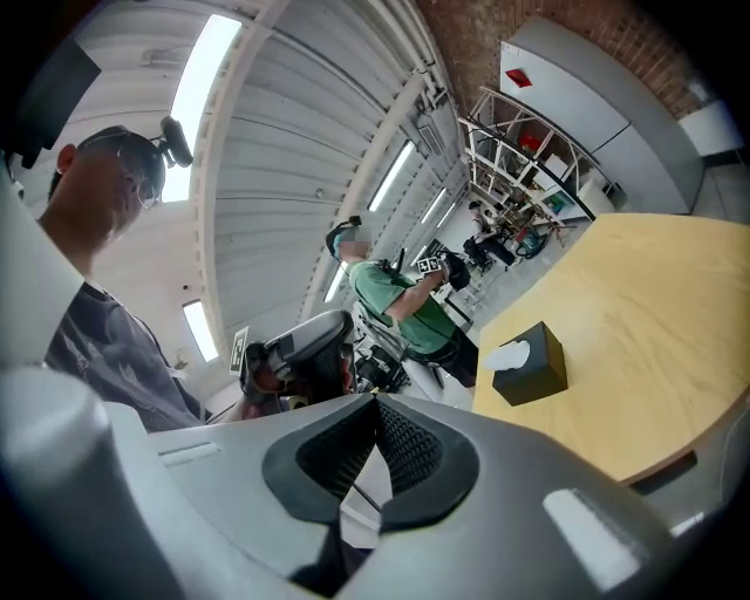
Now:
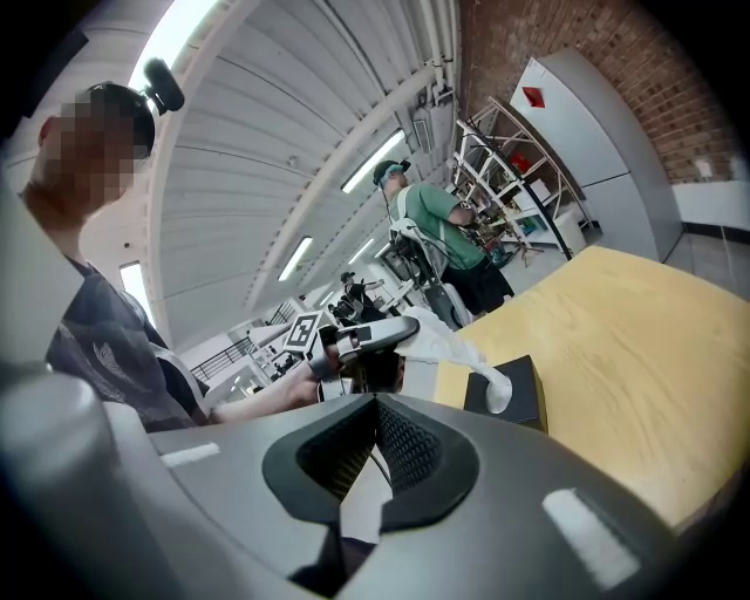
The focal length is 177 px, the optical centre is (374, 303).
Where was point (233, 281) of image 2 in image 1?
[284, 308]
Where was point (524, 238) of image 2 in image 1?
[555, 217]
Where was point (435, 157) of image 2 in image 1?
[448, 156]
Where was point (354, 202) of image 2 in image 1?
[382, 217]
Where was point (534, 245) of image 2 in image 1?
[567, 222]
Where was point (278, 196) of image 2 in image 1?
[313, 226]
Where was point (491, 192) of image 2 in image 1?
[511, 178]
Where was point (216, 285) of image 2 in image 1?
[269, 313]
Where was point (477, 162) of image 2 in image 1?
[490, 152]
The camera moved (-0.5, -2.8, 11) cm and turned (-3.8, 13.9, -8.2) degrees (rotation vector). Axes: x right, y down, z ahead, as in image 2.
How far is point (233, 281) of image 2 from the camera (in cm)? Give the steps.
Same point in image 1: (284, 308)
Lens distortion: too large to triangulate
Depth ≈ 270.4 cm
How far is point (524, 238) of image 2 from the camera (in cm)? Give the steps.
Same point in image 1: (555, 217)
Lens distortion: too large to triangulate
Depth ≈ 225.3 cm
